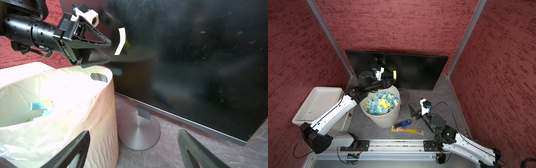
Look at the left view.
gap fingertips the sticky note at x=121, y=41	25 cm.
